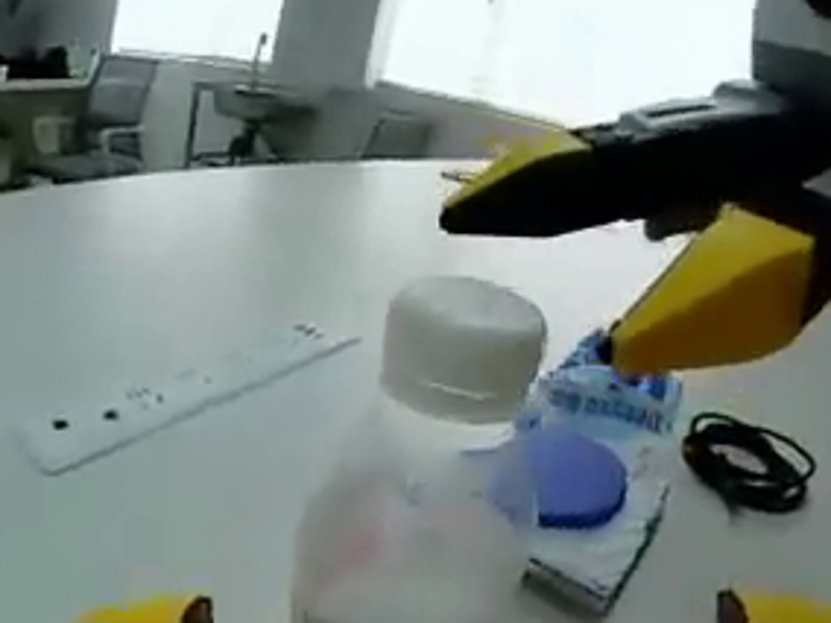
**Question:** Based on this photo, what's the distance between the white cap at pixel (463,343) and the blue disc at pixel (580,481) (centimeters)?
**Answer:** 27.3 centimeters

